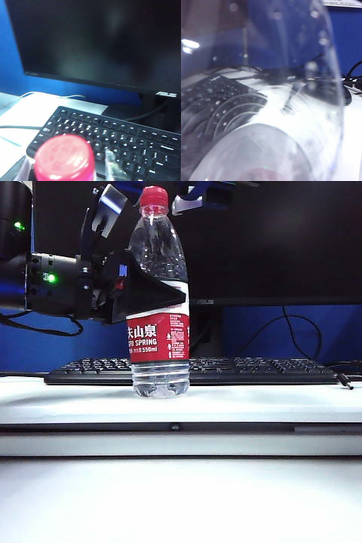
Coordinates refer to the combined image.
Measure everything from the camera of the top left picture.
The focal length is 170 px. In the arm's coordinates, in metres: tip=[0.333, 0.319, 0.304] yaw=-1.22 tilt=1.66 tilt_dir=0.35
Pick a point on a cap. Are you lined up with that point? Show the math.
Cap: at (65, 158)
Going straight down, the gripper lands at: (67, 156)
Offset right in the picture ≈ -0.001 m
Offset up in the picture ≈ -0.005 m
Picture right, in the arm's axes = (cos(yaw), sin(yaw)) = (cos(-1.22), sin(-1.22)) = (0.344, -0.939)
Picture up, in the arm's axes = (-sin(yaw), cos(yaw)) = (0.939, 0.344)
Move = offset right × picture right + offset up × picture up = -0.001 × (0.344, -0.939) + (-0.005) × (0.939, 0.344) = (-0.005, -0.001) m
New position = tip + move = (0.333, 0.319) + (-0.005, -0.001) = (0.328, 0.318) m
Distance to move = √((-0.005)² + (-0.001)²) = 0.005 m
Lined up (within 0.02 m)? 0.005 < 0.02, so yes
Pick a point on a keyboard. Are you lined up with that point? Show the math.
Keyboard: at (141, 143)
Going straight down, the gripper lands at: (67, 156)
Offset right in the picture ≈ 0.108 m
Offset up in the picture ≈ 0.194 m
Picture right, in the arm's axes = (cos(yaw), sin(yaw)) = (cos(-1.22), sin(-1.22)) = (0.344, -0.939)
Picture up, in the arm's axes = (-sin(yaw), cos(yaw)) = (0.939, 0.344)
Move = offset right × picture right + offset up × picture up = 0.108 × (0.344, -0.939) + 0.194 × (0.939, 0.344) = (0.219, -0.035) m
New position = tip + move = (0.333, 0.319) + (0.219, -0.035) = (0.552, 0.284) m
Distance to move = √(0.219² + (-0.035)²) = 0.222 m
Lined up (within 0.02 m)? 0.222 ≥ 0.02, so no
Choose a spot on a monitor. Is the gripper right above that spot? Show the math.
Monitor: at (111, 45)
Going straight down, the gripper lands at: (67, 156)
Offset right in the picture ≈ 0.052 m
Offset up in the picture ≈ 0.226 m
Picture right, in the arm's axes = (cos(yaw), sin(yaw)) = (cos(-1.22), sin(-1.22)) = (0.344, -0.939)
Picture up, in the arm's axes = (-sin(yaw), cos(yaw)) = (0.939, 0.344)
Move = offset right × picture right + offset up × picture up = 0.052 × (0.344, -0.939) + 0.226 × (0.939, 0.344) = (0.230, 0.029) m
New position = tip + move = (0.333, 0.319) + (0.230, 0.029) = (0.563, 0.348) m
Distance to move = √(0.230² + 0.029²) = 0.232 m
Lined up (within 0.02 m)? 0.232 ≥ 0.02, so no
